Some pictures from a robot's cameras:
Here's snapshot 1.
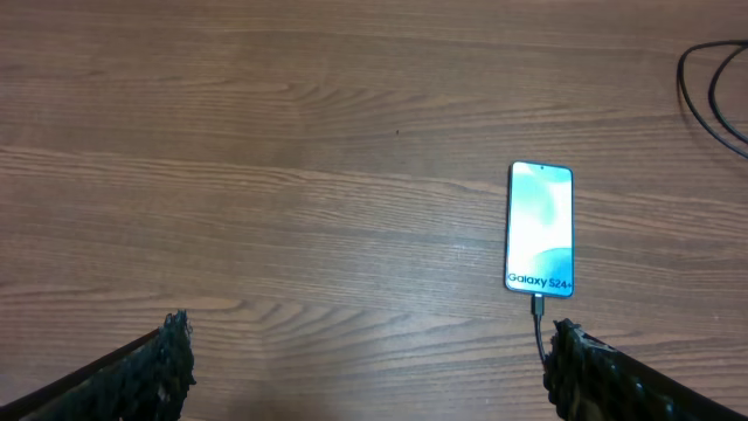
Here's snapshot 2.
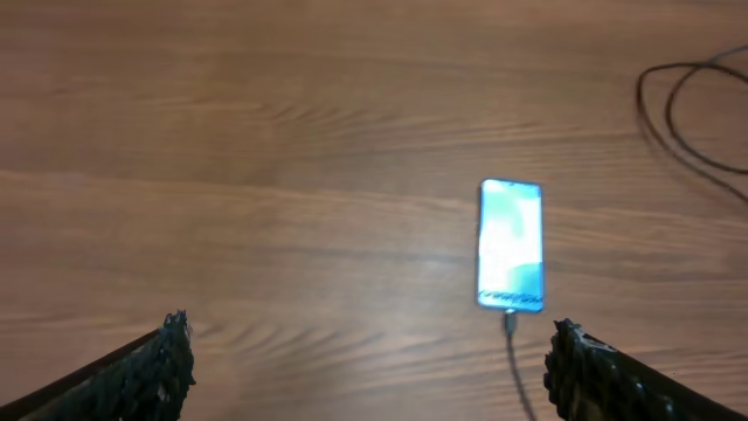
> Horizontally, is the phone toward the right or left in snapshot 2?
right
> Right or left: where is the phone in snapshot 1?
right
